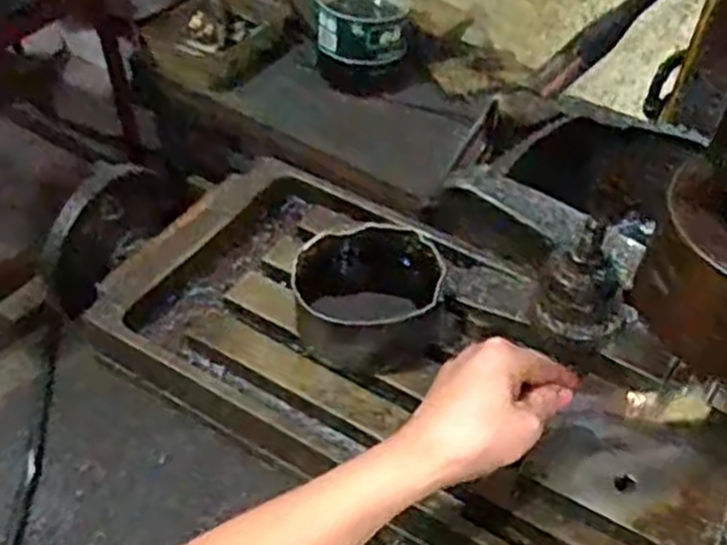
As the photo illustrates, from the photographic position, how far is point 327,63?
156.0 cm

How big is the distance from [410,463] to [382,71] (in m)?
1.281

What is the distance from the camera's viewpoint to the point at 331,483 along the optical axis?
0.390 meters

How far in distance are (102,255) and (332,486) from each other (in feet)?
1.478

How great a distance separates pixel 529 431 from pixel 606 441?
0.361ft

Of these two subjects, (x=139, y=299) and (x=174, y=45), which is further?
(x=174, y=45)

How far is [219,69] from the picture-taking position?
164.4 centimetres

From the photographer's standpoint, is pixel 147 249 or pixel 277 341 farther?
pixel 147 249

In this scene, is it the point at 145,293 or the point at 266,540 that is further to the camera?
the point at 145,293

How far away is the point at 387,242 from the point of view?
60.6 cm

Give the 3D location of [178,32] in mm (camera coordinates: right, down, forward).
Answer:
(-357, -460, 1593)

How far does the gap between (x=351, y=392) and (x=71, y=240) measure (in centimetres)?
31.9

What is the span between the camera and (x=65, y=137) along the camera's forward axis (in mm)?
2478

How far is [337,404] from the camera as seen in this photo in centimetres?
55.5

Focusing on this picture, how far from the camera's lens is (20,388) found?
5.413ft

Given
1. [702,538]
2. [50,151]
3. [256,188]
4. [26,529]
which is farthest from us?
[50,151]

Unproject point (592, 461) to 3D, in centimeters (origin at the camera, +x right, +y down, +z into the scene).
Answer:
(15.2, 12.5, 50.9)

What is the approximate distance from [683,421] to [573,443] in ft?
0.237

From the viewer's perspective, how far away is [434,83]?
5.342ft

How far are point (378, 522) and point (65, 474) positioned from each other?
4.002 feet

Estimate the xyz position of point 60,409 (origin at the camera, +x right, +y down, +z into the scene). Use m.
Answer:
(-0.571, 0.261, 1.492)

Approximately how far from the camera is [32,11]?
5.027 feet

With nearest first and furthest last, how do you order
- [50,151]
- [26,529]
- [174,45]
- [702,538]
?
[702,538]
[26,529]
[174,45]
[50,151]
